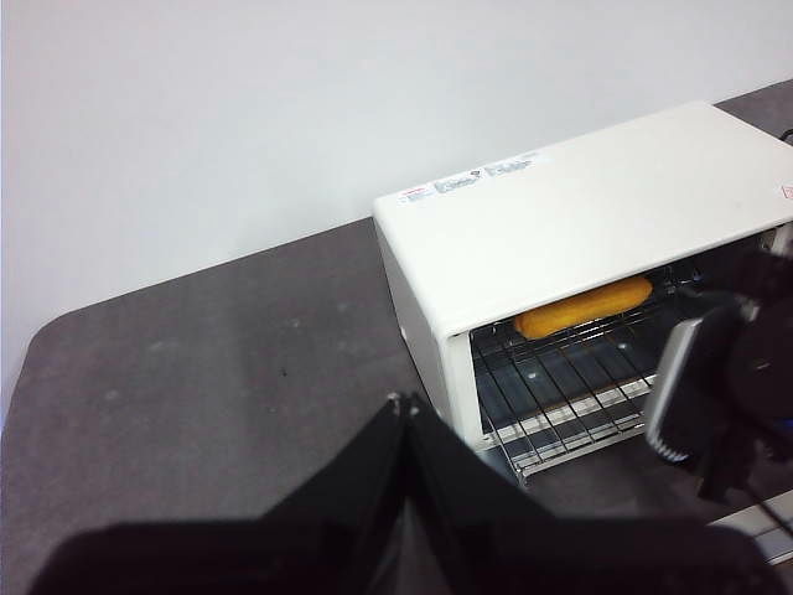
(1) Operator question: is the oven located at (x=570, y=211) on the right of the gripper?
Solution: yes
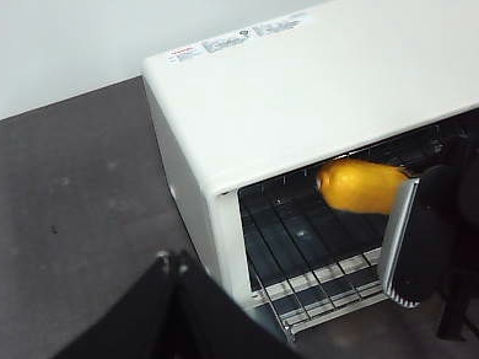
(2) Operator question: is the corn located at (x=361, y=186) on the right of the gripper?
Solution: yes
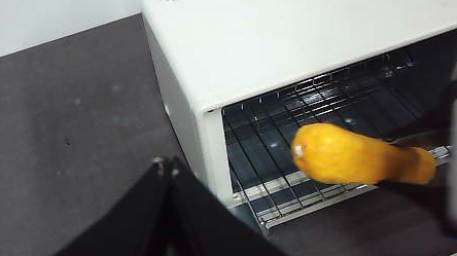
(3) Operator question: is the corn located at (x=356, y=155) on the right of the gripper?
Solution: yes
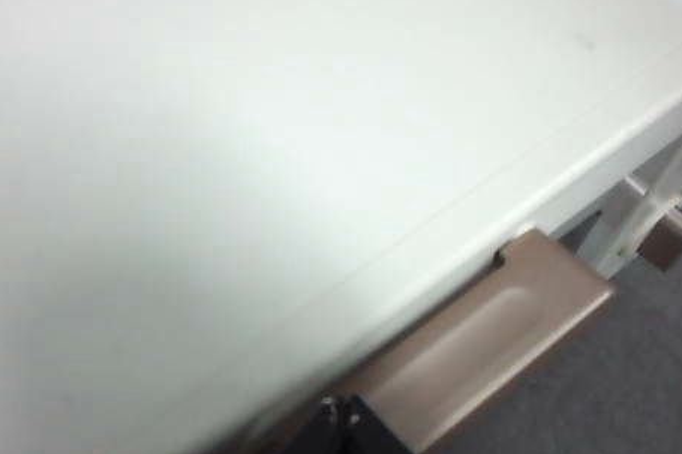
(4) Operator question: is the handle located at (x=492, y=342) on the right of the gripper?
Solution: yes
